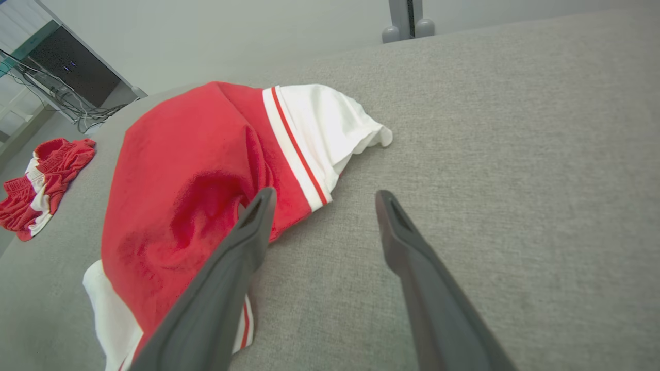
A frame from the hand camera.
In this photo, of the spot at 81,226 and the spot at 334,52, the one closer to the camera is the spot at 81,226.
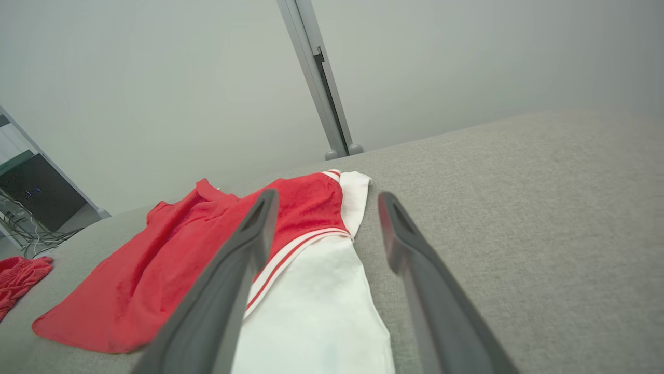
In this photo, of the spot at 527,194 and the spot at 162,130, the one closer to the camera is the spot at 527,194.
